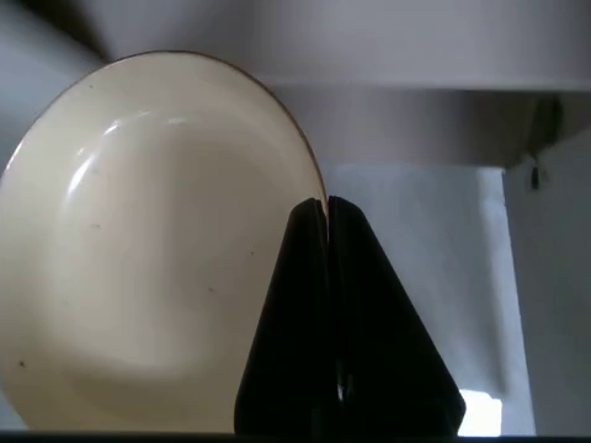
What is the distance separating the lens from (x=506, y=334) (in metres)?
0.665

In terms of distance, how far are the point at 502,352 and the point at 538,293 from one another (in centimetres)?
19.5

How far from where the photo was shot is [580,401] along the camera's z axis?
43.4cm

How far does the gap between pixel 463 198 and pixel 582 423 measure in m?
0.358

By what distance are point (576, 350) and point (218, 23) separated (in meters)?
0.488

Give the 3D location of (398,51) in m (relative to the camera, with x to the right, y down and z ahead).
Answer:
(0.075, -0.125, 0.293)

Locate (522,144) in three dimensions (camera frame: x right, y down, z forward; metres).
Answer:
(0.302, -0.103, 0.535)

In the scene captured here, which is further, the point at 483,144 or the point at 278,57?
the point at 483,144

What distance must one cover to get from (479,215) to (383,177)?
17.2 centimetres

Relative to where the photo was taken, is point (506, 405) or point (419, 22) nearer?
point (419, 22)

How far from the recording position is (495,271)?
67.1cm

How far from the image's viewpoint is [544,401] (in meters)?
0.519

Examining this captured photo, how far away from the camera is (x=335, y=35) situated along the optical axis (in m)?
0.303

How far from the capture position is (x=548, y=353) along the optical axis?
1.637 ft

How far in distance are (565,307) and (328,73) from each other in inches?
15.01

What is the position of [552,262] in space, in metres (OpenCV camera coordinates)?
(0.304, 0.049, 0.477)

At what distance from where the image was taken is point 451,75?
0.930 ft

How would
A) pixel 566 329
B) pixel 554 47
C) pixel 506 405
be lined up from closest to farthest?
pixel 554 47
pixel 566 329
pixel 506 405

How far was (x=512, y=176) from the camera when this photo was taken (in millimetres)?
573

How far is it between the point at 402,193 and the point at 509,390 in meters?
0.372

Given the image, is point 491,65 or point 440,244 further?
point 440,244

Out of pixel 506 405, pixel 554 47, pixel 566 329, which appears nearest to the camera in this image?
pixel 554 47

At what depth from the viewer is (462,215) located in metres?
0.682
